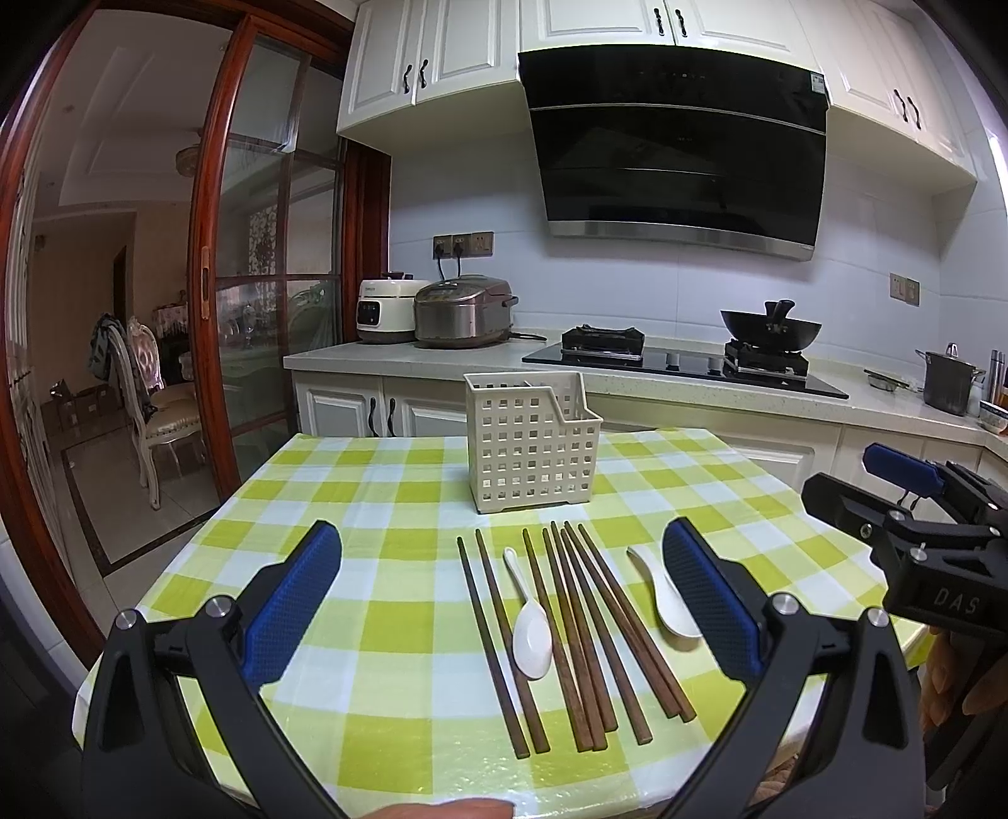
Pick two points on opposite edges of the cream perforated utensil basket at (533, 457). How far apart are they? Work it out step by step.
Actual size ≈ 16.5 cm
Edges: (531, 372), (538, 506)
Size in the image = sqrt((538 - 531)^2 + (506 - 372)^2) = 134 px
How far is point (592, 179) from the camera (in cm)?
101.4
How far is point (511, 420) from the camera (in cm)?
41.3
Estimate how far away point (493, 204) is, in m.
1.329
